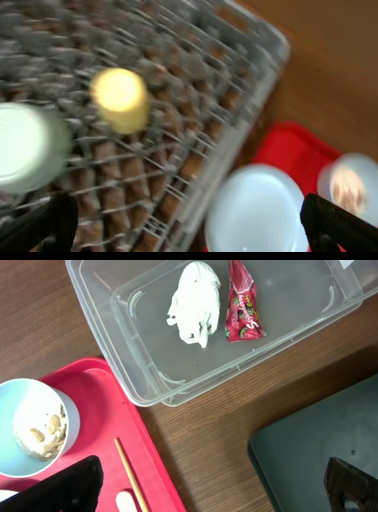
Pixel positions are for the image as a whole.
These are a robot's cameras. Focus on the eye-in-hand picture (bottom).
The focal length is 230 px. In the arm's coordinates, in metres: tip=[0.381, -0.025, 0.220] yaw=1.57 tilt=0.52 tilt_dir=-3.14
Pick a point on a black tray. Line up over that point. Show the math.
Black tray: pixel (366, 434)
Spot straight below the gripper: (214, 422)
Error right in the image ≈ 0.208 m
Error up in the image ≈ -0.015 m
Image right, in the arm's axes = (cos(yaw), sin(yaw)) = (cos(1.57), sin(1.57)) = (0.001, 1.000)
Image up, in the arm's axes = (-sin(yaw), cos(yaw)) = (-1.000, 0.001)
Move = error right × image right + error up × image up = 0.208 × (0.001, 1.000) + (-0.015) × (-1.000, 0.001) = (0.015, 0.208) m
New position = tip + move = (0.381, -0.025) + (0.015, 0.208) = (0.396, 0.183) m
Length of the move = √(0.015² + 0.208²) = 0.209 m
Lined up before moving (within 0.02 m)? 0.209 ≥ 0.02, so no
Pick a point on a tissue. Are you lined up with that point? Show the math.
Tissue: pixel (195, 303)
Spot straight below the gripper: (214, 422)
Error right in the image ≈ -0.026 m
Error up in the image ≈ 0.154 m
Image right, in the arm's axes = (cos(yaw), sin(yaw)) = (cos(1.57), sin(1.57)) = (0.001, 1.000)
Image up, in the arm's axes = (-sin(yaw), cos(yaw)) = (-1.000, 0.001)
Move = error right × image right + error up × image up = -0.026 × (0.001, 1.000) + 0.154 × (-1.000, 0.001) = (-0.154, -0.026) m
New position = tip + move = (0.381, -0.025) + (-0.154, -0.026) = (0.227, -0.051) m
Length of the move = √((-0.154)² + (-0.026)²) = 0.156 m
Lined up (within 0.02 m)? 0.156 ≥ 0.02, so no
